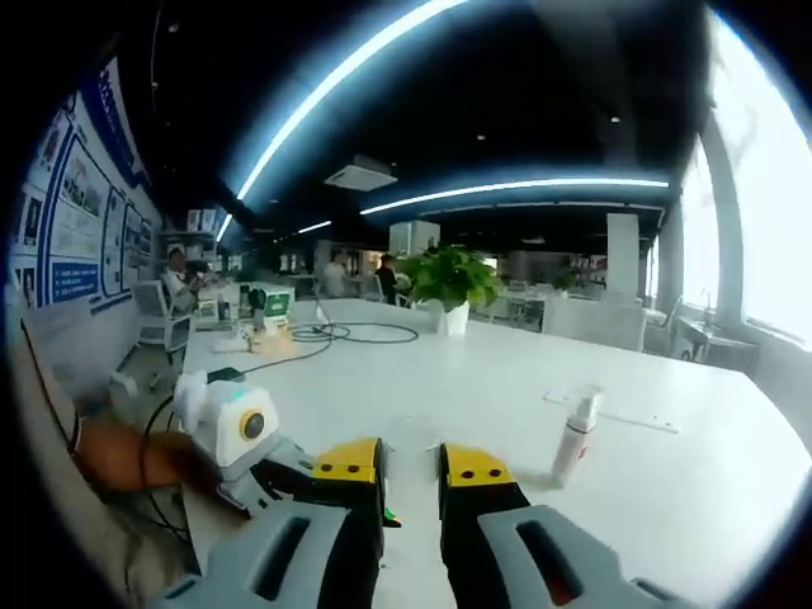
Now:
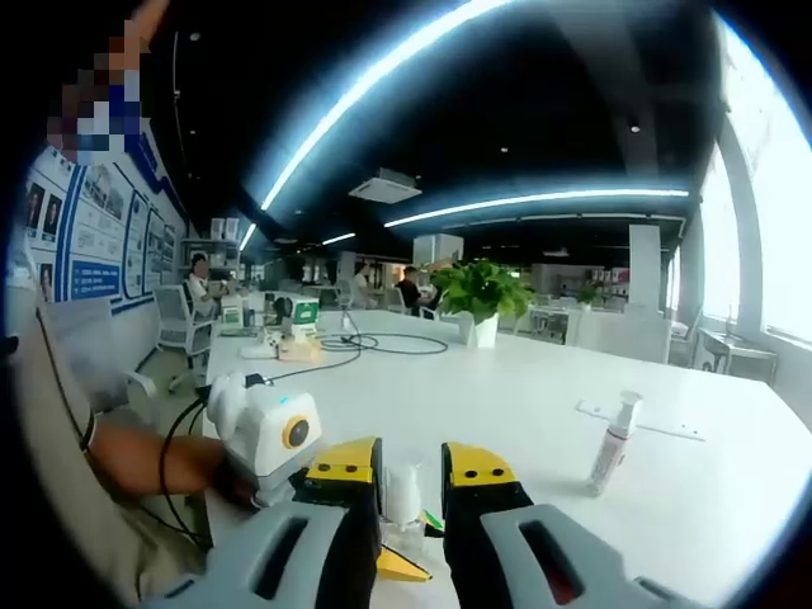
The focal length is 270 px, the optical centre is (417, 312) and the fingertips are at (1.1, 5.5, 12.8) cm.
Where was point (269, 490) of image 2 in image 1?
[231, 480]
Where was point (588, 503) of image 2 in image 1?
[553, 494]
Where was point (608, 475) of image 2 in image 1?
[569, 467]
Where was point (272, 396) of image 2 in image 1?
[230, 391]
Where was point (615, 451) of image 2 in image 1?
[576, 444]
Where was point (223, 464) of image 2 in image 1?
[192, 458]
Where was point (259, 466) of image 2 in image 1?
[220, 458]
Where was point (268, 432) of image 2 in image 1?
[225, 425]
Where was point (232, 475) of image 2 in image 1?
[200, 467]
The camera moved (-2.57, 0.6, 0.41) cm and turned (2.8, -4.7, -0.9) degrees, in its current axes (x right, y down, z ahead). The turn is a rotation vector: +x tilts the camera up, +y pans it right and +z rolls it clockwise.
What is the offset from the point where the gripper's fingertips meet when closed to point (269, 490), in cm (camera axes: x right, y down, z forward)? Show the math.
Match in image 1: (231, 480)
Lens distortion: too large to triangulate
Depth ~ 13.8 cm
Right of the camera ~ -10.5 cm
Down from the camera ~ 12.5 cm
From the fingertips = (right, down, depth) - fingertips = (-10.5, 12.5, 13.8) - (1.1, 5.5, 12.8) = (-11.6, 7.0, 1.0) cm
Is that point where the fingertips would close? no
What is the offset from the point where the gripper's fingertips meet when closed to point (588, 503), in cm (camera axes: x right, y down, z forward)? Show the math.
Match in image 1: (553, 494)
Lens distortion: too large to triangulate
Depth ~ 19.0 cm
Right of the camera ~ 18.3 cm
Down from the camera ~ 20.4 cm
From the fingertips = (right, down, depth) - fingertips = (18.3, 20.4, 19.0) - (1.1, 5.5, 12.8) = (17.2, 14.9, 6.2) cm
Is that point where the fingertips would close? no
